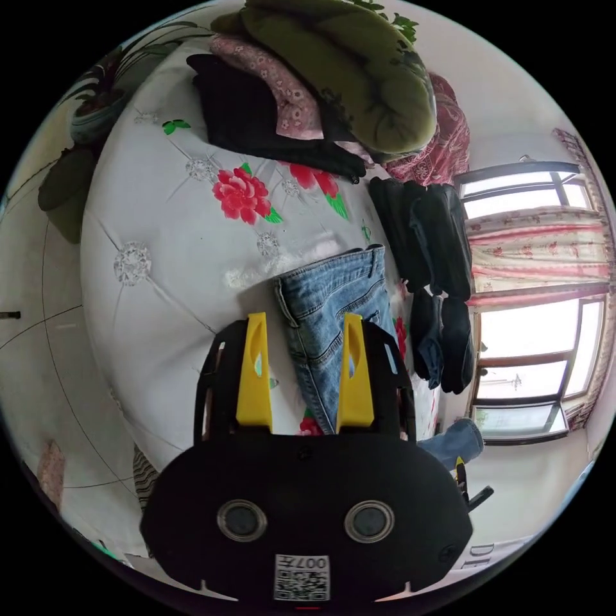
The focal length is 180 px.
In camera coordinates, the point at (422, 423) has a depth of 0.907 m.
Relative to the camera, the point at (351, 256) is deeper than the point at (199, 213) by 0.129 m.
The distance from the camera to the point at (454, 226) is 0.385 m.
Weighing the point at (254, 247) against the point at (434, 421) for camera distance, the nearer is the point at (254, 247).
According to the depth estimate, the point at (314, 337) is 0.197 m from the camera.
